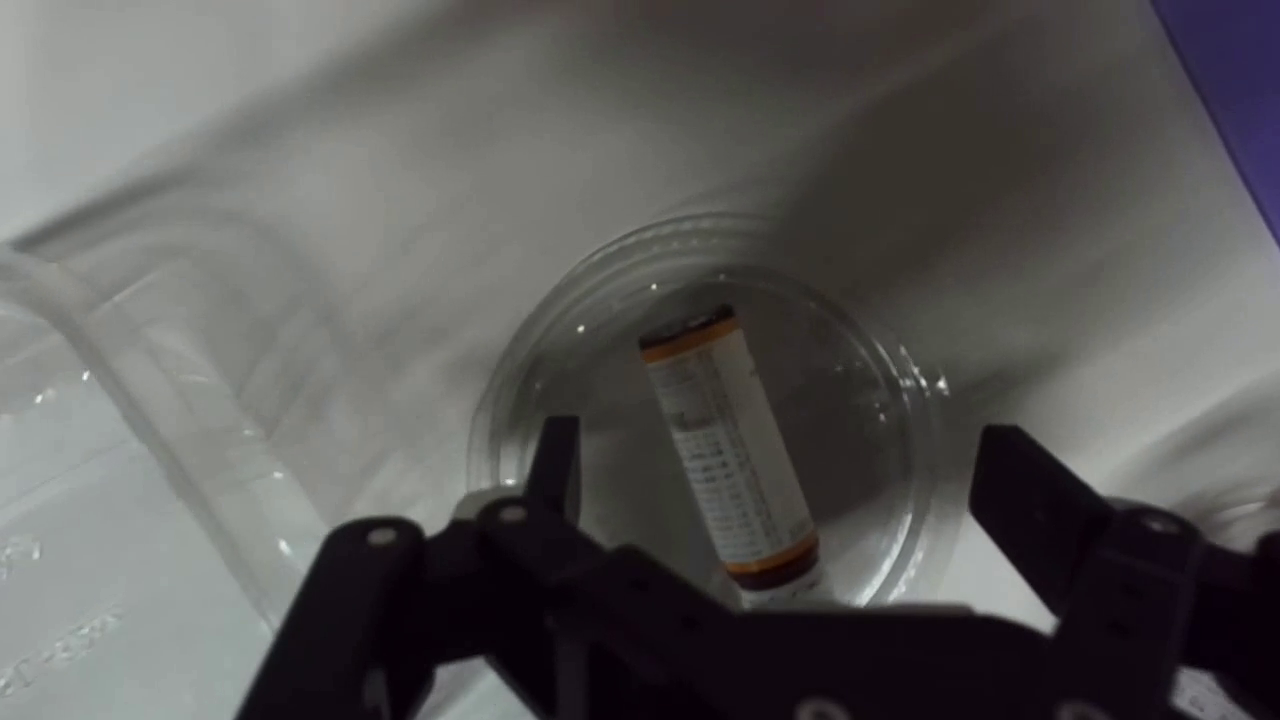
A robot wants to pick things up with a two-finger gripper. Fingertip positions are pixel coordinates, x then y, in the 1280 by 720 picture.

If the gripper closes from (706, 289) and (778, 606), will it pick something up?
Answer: Yes

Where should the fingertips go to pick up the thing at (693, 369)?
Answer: [[642, 488], [813, 422]]

